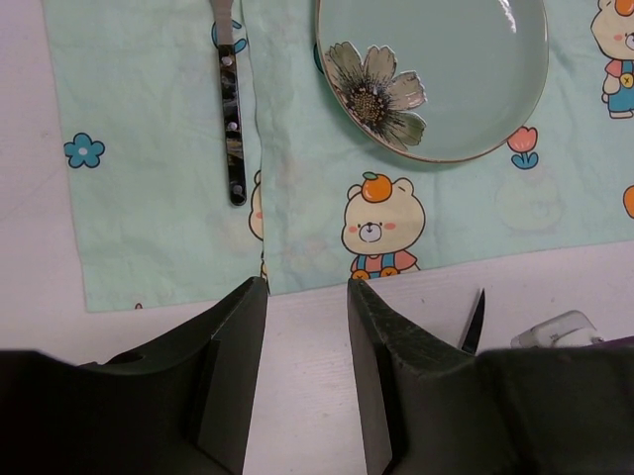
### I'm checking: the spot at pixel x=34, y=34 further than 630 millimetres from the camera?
No.

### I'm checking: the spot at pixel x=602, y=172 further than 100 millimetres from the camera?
Yes.

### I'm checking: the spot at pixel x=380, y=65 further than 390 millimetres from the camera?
No.

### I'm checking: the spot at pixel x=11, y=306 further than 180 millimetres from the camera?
Yes.

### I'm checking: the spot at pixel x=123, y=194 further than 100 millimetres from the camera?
Yes.

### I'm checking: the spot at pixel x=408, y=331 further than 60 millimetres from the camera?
Yes.

